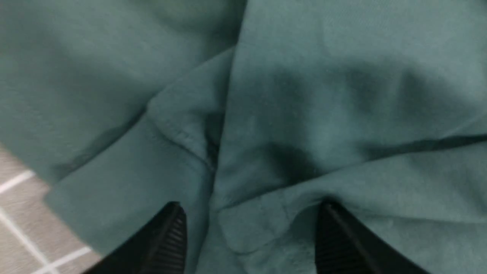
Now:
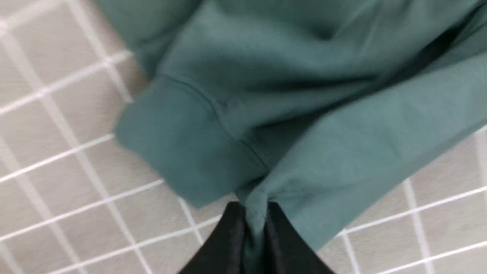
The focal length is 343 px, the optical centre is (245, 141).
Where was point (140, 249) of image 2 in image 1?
out of view
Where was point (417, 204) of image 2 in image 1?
out of view
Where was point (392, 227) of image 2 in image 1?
out of view
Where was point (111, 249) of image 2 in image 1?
out of view
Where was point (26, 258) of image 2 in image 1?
out of view
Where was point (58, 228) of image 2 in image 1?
out of view
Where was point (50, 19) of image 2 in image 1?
out of view
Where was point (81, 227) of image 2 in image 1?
out of view
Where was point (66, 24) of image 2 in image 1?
out of view
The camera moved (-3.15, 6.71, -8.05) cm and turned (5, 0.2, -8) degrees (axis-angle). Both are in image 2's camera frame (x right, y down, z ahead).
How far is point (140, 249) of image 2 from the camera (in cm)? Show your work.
In image 1: out of view, so can't triangulate
Depth by eye ≈ 25.8 cm
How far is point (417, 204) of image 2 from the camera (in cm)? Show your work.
In image 1: out of view, so can't triangulate
Depth by eye ≈ 23.5 cm
